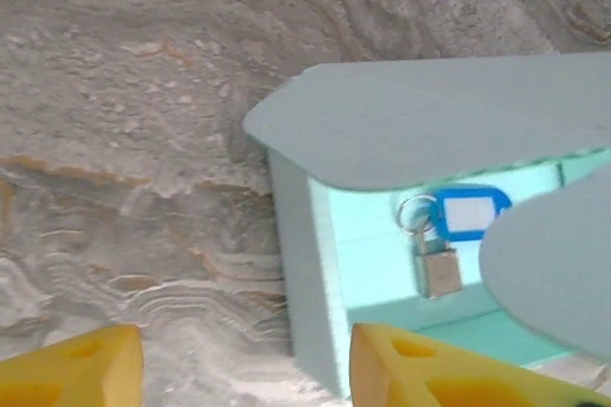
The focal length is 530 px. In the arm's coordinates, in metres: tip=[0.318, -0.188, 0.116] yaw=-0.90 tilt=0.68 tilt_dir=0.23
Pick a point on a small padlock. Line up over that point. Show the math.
Small padlock: pixel (438, 269)
Where the gripper would land: (154, 297)
Offset right in the image ~ 0.116 m
Offset up in the image ~ 0.008 m
Image right, in the arm's axes = (cos(yaw), sin(yaw)) = (cos(-0.90), sin(-0.90)) = (0.622, -0.783)
Image up, in the arm's axes = (-sin(yaw), cos(yaw)) = (0.783, 0.622)
Move = offset right * image right + offset up * image up = 0.116 * (0.622, -0.783) + 0.008 * (0.783, 0.622) = (0.078, -0.086) m
New position = tip + move = (0.318, -0.188) + (0.078, -0.086) = (0.396, -0.274) m
Length of the move = sqrt(0.078**2 + (-0.086)**2) = 0.116 m
Lined up before moving (within 0.02 m)? 0.116 >= 0.02, so no
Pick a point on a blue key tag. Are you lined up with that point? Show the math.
Blue key tag: pixel (465, 212)
Where the gripper would land: (154, 297)
Offset right in the image ~ 0.131 m
Offset up in the image ~ 0.031 m
Image right, in the arm's axes = (cos(yaw), sin(yaw)) = (cos(-0.90), sin(-0.90)) = (0.622, -0.783)
Image up, in the arm's axes = (-sin(yaw), cos(yaw)) = (0.783, 0.622)
Move = offset right * image right + offset up * image up = 0.131 * (0.622, -0.783) + 0.031 * (0.783, 0.622) = (0.106, -0.083) m
New position = tip + move = (0.318, -0.188) + (0.106, -0.083) = (0.424, -0.271) m
Length of the move = sqrt(0.106**2 + (-0.083)**2) = 0.135 m
Lined up (within 0.02 m)? 0.135 >= 0.02, so no
